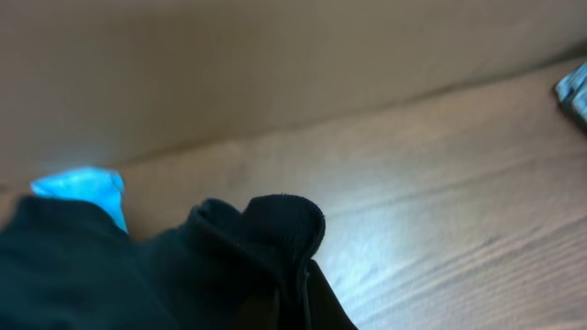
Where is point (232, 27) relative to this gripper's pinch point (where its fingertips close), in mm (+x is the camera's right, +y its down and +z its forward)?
(-57, -163, 182)

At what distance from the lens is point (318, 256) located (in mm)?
433

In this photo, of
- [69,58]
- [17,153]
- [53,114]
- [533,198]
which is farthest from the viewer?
[533,198]

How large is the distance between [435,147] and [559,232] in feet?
0.695

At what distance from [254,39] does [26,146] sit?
13.15 inches

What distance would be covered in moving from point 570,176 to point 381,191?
0.303 m

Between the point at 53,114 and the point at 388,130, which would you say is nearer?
the point at 53,114

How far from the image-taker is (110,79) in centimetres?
30.4

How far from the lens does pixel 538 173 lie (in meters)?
0.470

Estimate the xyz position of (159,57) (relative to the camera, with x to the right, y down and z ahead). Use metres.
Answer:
(-0.135, -0.108, 0.294)

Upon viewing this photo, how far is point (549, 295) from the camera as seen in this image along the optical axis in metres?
0.405

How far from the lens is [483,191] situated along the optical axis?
0.463 meters

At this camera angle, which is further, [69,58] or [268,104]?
[268,104]

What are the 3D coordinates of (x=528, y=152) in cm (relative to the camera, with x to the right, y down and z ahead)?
(38.5, -2.2, 48.4)

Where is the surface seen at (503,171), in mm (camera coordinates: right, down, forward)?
(334, 10, 474)

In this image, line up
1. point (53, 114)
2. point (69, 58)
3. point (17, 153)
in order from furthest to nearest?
point (17, 153)
point (53, 114)
point (69, 58)

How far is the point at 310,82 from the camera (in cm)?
40.1

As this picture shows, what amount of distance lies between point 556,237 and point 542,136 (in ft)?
0.559

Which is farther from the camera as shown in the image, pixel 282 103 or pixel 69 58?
pixel 282 103

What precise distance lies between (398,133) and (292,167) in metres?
0.190

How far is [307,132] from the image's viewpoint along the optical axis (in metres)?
0.510

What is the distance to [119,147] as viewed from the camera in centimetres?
44.3

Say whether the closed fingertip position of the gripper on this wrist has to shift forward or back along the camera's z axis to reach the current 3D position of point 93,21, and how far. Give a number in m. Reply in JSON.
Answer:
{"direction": "forward", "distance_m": 0.142}

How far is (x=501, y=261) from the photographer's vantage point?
423 mm

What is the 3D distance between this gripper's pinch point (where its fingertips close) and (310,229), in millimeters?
14

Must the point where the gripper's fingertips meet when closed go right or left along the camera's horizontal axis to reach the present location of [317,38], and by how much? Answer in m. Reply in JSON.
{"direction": "right", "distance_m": 0.026}

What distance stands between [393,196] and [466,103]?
0.225m
